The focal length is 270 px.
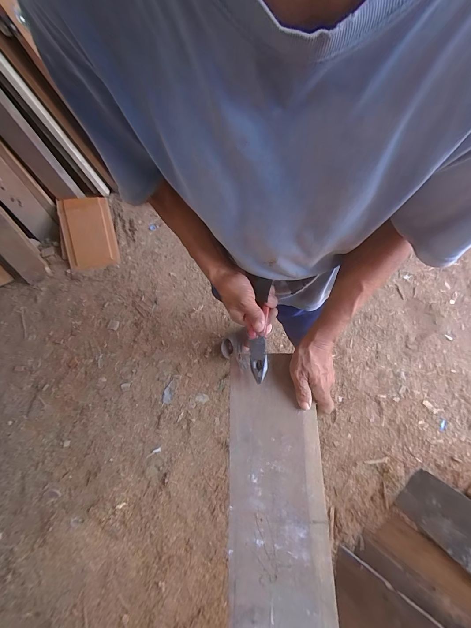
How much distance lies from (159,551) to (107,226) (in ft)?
5.113

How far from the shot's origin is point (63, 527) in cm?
103.9

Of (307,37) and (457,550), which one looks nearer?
(307,37)

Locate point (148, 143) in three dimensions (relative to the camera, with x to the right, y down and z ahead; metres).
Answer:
(-0.089, -0.174, 0.275)

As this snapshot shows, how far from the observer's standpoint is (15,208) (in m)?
1.499

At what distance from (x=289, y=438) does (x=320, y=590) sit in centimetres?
19.3

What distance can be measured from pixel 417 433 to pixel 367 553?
490mm

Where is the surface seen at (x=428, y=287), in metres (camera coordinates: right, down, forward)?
(0.998, -0.135, 1.391)

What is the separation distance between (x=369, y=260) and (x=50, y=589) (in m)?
1.482

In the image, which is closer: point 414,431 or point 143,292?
point 414,431

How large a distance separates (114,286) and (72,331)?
308 mm

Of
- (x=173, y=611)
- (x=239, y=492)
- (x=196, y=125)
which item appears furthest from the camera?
(x=173, y=611)

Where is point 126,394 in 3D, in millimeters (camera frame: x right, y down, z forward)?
(-504, 370, 1244)

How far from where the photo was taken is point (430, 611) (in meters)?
0.745

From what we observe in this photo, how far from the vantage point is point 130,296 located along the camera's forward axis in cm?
144.7

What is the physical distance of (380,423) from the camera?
1146mm

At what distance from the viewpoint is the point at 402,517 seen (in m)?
1.020

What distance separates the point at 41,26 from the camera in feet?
0.654

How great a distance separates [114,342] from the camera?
1.348 meters

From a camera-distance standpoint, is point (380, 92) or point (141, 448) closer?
point (380, 92)

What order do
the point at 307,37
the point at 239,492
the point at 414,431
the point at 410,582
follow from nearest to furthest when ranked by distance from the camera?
the point at 307,37, the point at 239,492, the point at 410,582, the point at 414,431

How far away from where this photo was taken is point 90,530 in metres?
1.035

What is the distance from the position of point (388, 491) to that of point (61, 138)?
225.5 centimetres
